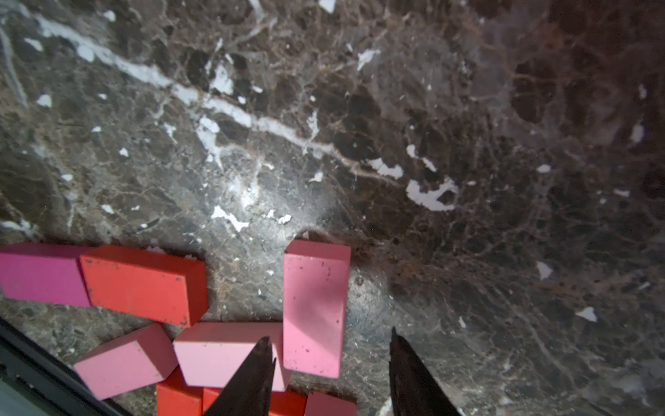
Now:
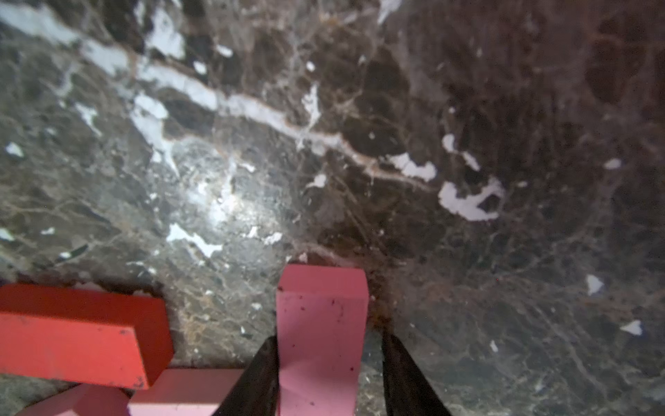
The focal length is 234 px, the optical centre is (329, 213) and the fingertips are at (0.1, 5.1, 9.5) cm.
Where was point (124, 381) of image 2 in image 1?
[174, 319]
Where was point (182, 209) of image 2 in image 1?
[223, 195]
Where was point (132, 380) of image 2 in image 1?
[180, 318]
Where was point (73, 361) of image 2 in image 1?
[143, 300]
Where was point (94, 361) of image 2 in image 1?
[156, 301]
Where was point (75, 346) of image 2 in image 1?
[146, 288]
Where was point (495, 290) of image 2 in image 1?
[458, 271]
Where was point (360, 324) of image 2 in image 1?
[343, 283]
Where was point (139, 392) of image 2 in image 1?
[181, 333]
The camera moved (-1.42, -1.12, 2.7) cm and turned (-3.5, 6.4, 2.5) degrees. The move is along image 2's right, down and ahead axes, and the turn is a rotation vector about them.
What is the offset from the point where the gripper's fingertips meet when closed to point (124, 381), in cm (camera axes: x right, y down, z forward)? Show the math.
In image 1: (174, 319)
Lens distortion: small
With the camera's turn undone = (174, 319) rotated by (3.5, -6.4, -2.5) degrees = (143, 318)
Parallax in y = 318 - 381 = -63 px
Pixels from centre = 318 - 213 = 105 px
Depth = (focal length * move down - pixels from centre * move ahead) / parallax = (234 * (-1.12) - 105 * 2.7) / (-63) = (-262.08 - 283.5) / (-63) = -545.58 / (-63) = 8.7 cm
Right of the camera ~ -7.6 cm
Down from the camera ~ 5.8 cm
Offset = (right, down, depth) - fingertips = (-7.6, 5.8, 8.7) - (0.1, 5.1, 9.5) = (-7.7, 0.7, -0.8) cm
Is that point where the fingertips would close? no
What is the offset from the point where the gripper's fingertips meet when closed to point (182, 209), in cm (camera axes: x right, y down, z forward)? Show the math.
In image 1: (223, 195)
Lens distortion: small
With the camera's turn undone = (223, 195) rotated by (3.5, -6.4, -2.5) degrees = (188, 185)
Parallax in y = 185 - 209 = -24 px
Pixels from centre = 185 - 213 = -28 px
Depth = (focal length * move down - pixels from centre * move ahead) / parallax = (234 * (-1.12) - (-28) * 2.7) / (-24) = (-262.08 - (-75.6)) / (-24) = -186.48 / (-24) = 7.8 cm
Right of the camera = (x - centre x) * depth / focal length = (182 - 329) * 7.8 / 234 = -4.9 cm
Down from the camera = (y - centre y) * depth / focal length = (209 - 213) * 7.8 / 234 = -0.1 cm
Offset = (right, down, depth) - fingertips = (-4.9, -0.1, 7.8) - (0.1, 5.1, 9.5) = (-5.0, -5.2, -1.7) cm
Is that point where the fingertips would close? no
